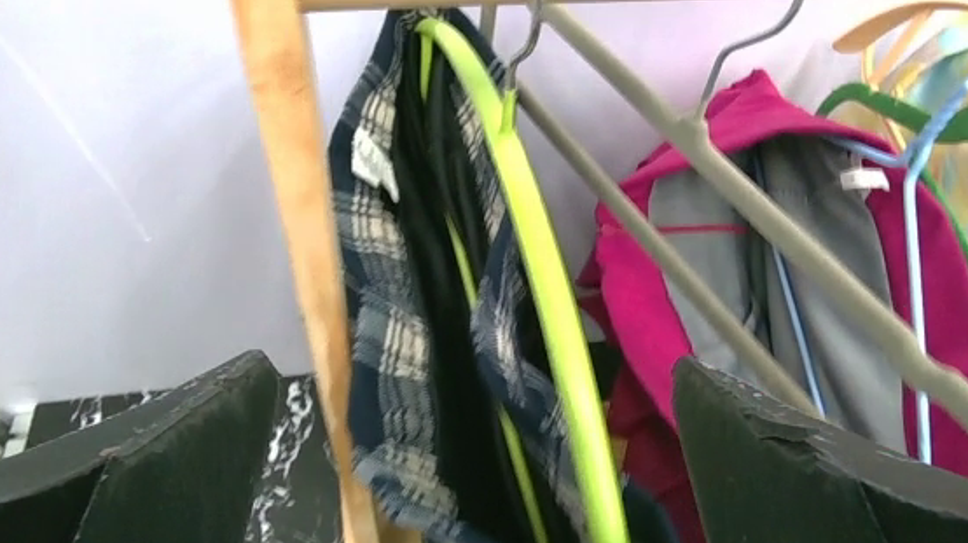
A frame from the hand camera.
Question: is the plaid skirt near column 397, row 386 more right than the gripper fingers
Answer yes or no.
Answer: No.

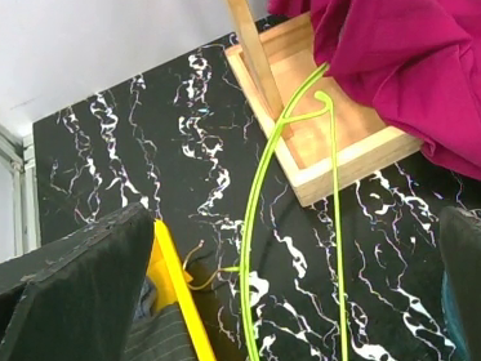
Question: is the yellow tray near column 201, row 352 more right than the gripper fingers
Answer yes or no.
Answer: No.

